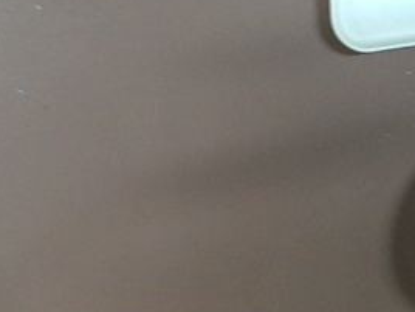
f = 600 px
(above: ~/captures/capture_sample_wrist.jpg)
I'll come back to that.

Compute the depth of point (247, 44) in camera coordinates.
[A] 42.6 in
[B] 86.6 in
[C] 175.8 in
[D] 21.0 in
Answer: [D]
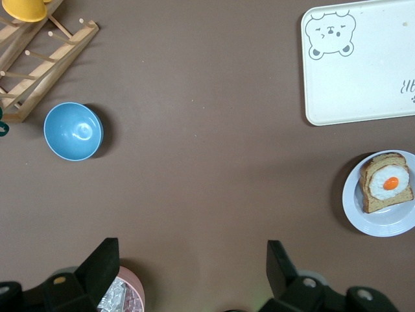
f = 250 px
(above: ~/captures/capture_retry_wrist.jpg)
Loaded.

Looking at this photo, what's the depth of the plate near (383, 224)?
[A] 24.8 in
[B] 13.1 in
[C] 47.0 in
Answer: [A]
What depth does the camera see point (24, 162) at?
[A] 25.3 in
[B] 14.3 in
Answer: [A]
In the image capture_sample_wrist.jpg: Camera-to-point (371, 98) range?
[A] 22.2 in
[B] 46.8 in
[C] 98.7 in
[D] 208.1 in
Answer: [A]
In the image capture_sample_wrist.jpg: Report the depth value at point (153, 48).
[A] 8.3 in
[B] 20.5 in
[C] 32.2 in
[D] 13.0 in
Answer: [B]
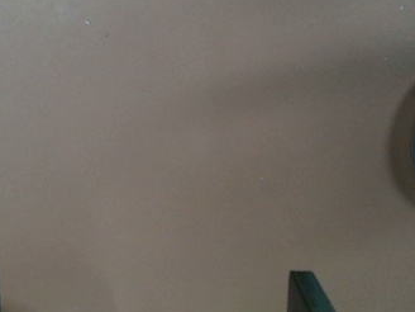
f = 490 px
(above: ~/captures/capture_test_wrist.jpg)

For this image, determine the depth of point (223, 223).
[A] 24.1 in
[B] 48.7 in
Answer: [A]
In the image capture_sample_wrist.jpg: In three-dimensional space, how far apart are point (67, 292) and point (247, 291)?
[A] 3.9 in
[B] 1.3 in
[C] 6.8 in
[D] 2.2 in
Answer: [C]
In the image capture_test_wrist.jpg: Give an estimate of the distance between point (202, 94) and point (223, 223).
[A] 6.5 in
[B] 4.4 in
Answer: [A]
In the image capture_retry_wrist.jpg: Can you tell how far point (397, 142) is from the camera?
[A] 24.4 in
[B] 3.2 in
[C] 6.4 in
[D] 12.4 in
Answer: [A]
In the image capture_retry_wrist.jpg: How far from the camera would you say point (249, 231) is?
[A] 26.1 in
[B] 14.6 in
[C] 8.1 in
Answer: [A]
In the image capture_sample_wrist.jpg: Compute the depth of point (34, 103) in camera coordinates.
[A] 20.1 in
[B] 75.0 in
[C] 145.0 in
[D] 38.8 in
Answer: [A]
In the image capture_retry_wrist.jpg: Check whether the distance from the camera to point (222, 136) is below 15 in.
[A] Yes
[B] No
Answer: [B]
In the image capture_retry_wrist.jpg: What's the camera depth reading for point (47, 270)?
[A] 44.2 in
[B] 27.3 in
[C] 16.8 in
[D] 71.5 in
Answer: [B]
